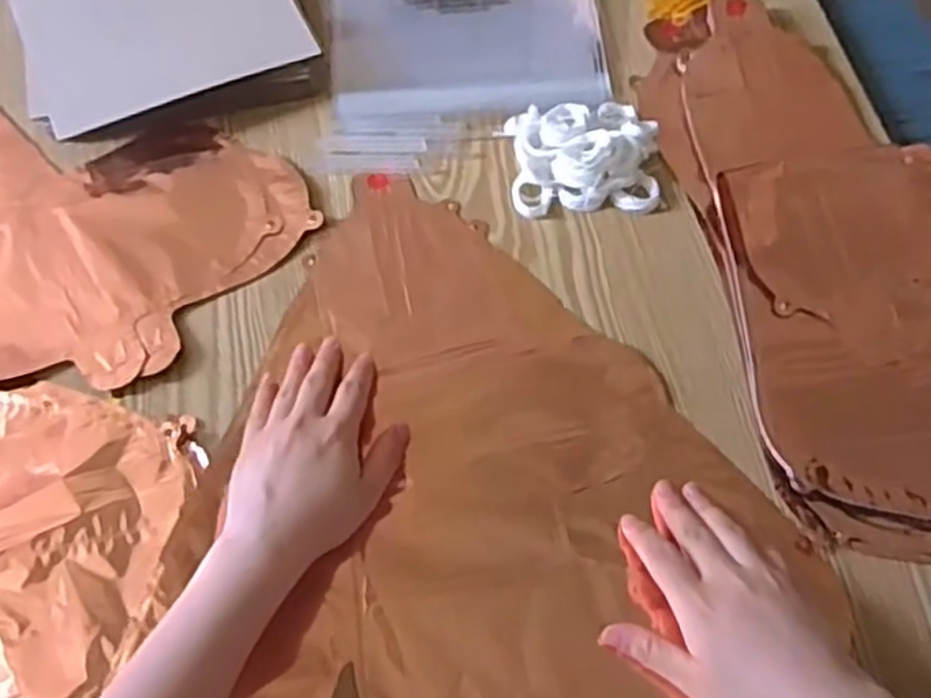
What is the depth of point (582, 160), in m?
0.56
